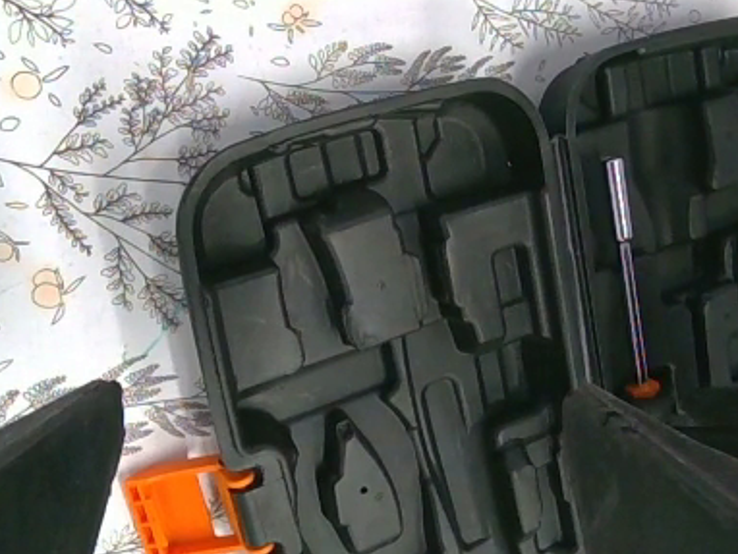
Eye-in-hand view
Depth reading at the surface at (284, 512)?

0.26 m

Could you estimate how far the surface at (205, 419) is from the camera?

0.28 m

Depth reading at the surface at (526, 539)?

0.32 m

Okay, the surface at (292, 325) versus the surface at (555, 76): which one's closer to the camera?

the surface at (292, 325)

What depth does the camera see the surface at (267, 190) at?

0.27 m

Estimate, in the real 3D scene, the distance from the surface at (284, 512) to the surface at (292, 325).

0.07 m

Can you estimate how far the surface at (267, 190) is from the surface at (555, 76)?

0.14 m

